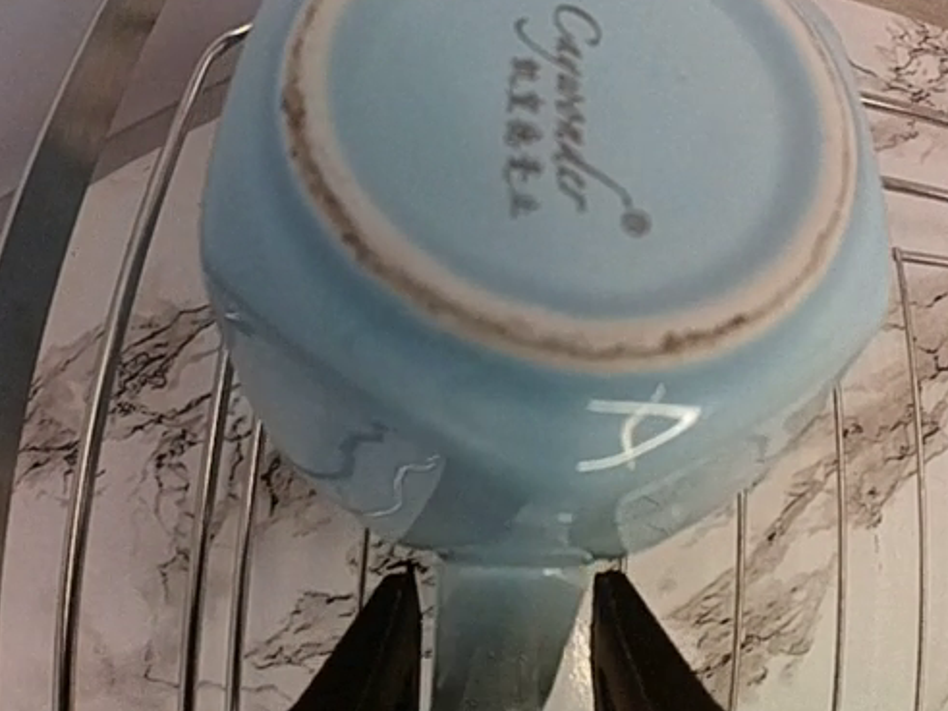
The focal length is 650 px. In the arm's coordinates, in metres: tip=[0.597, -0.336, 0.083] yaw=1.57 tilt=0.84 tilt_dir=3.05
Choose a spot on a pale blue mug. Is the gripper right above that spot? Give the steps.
Pale blue mug: pixel (564, 155)
Spot straight below the gripper: (481, 572)
Error right in the picture ≈ 0.000 m
Error up in the picture ≈ 0.037 m
Picture right, in the arm's axes = (cos(yaw), sin(yaw)) = (cos(1.57), sin(1.57)) = (0.001, 1.000)
Picture up, in the arm's axes = (-sin(yaw), cos(yaw)) = (-1.000, 0.001)
Move = error right × picture right + error up × picture up = 0.000 × (0.001, 1.000) + 0.037 × (-1.000, 0.001) = (-0.037, 0.000) m
Target = tip + move = (0.597, -0.336) + (-0.037, 0.000) = (0.560, -0.336) m
Length of the move = √((-0.037)² + 0.000²) = 0.037 m
Lined up (within 0.02 m)? 0.037 ≥ 0.02, so no
